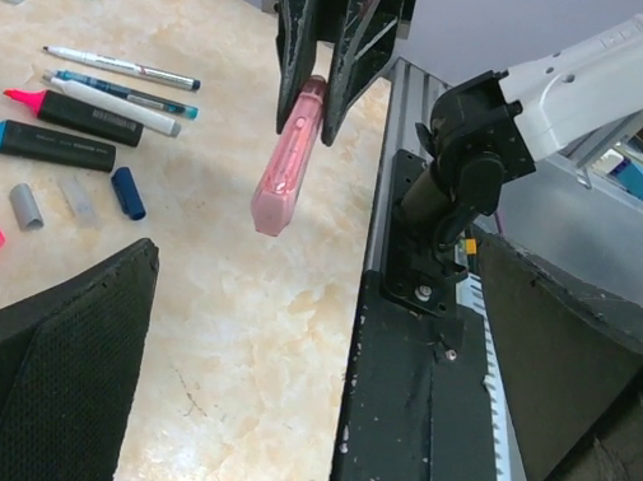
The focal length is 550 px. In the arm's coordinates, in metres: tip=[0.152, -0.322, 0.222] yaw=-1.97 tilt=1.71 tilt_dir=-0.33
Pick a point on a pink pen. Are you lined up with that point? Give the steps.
Pink pen: pixel (280, 180)
Going straight down, the gripper lands: below the picture
Offset right in the picture ~ -0.010 m
Offset up in the picture ~ 0.038 m
Picture right, in the arm's axes = (cos(yaw), sin(yaw)) = (cos(-1.97), sin(-1.97)) = (-0.389, -0.921)
Picture up, in the arm's axes = (-sin(yaw), cos(yaw)) = (0.921, -0.389)
Move = offset right * picture right + offset up * picture up = -0.010 * (-0.389, -0.921) + 0.038 * (0.921, -0.389) = (0.039, -0.006) m
Target = tip + move = (0.152, -0.322) + (0.039, -0.006) = (0.191, -0.328) m
Length of the move = sqrt(0.039**2 + (-0.006)**2) = 0.039 m
Lined up (within 0.02 m)? 0.039 >= 0.02, so no
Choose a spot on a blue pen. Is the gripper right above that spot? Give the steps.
Blue pen: pixel (131, 94)
Going straight down, the gripper lands: below the picture
Offset right in the picture ~ -0.089 m
Offset up in the picture ~ 0.291 m
Picture right, in the arm's axes = (cos(yaw), sin(yaw)) = (cos(-1.97), sin(-1.97)) = (-0.389, -0.921)
Picture up, in the arm's axes = (-sin(yaw), cos(yaw)) = (0.921, -0.389)
Move = offset right * picture right + offset up * picture up = -0.089 * (-0.389, -0.921) + 0.291 * (0.921, -0.389) = (0.303, -0.031) m
Target = tip + move = (0.152, -0.322) + (0.303, -0.031) = (0.455, -0.353) m
Length of the move = sqrt(0.303**2 + (-0.031)**2) = 0.305 m
Lined up (within 0.02 m)? 0.305 >= 0.02, so no
